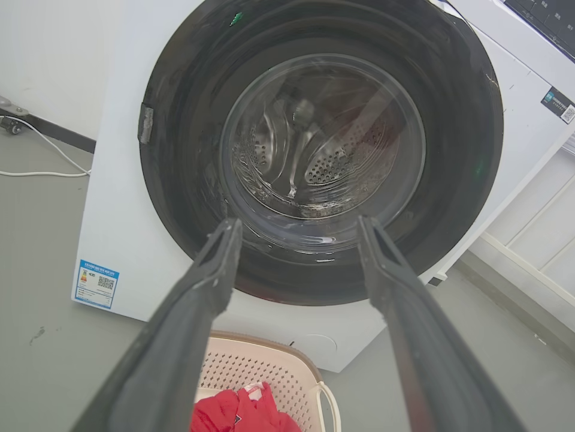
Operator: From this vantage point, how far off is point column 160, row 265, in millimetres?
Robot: 548 mm.
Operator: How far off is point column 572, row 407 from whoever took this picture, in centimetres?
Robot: 103 cm.
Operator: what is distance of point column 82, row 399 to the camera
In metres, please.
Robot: 0.51 m.
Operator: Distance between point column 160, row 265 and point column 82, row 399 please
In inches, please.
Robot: 10 in.
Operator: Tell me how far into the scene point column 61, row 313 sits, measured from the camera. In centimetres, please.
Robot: 60 cm.
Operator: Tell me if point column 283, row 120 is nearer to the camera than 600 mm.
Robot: Yes.
